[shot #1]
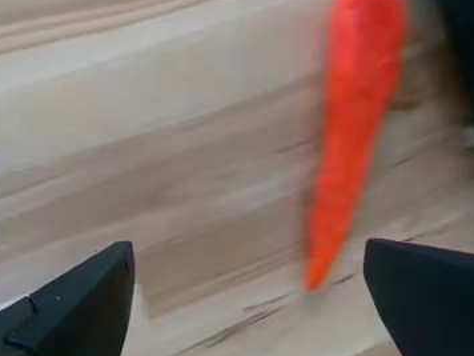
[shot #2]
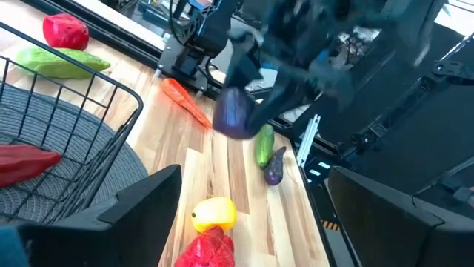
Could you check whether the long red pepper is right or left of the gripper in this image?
left
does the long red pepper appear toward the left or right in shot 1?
right
